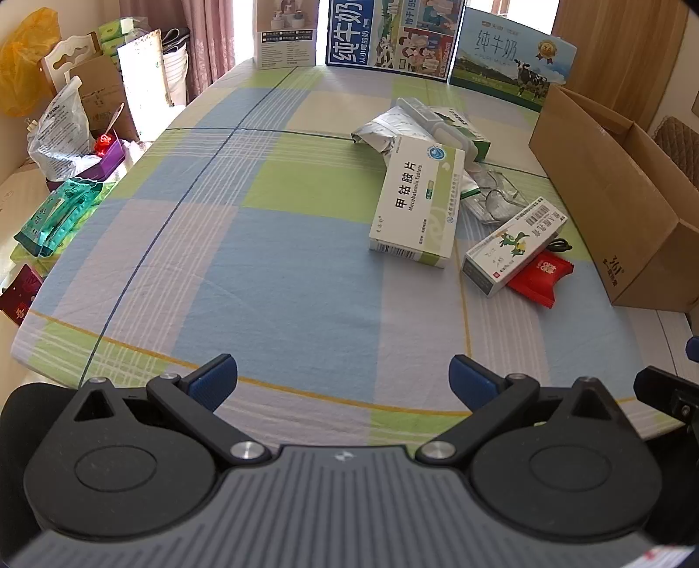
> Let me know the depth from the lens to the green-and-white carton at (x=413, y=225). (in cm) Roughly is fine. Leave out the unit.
27
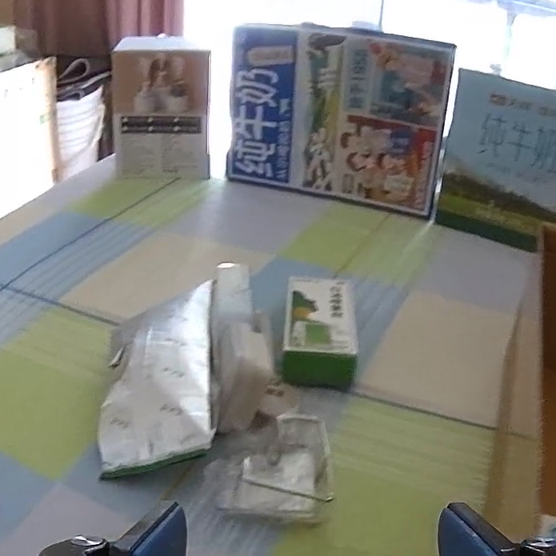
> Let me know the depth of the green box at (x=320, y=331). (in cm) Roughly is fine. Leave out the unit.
44
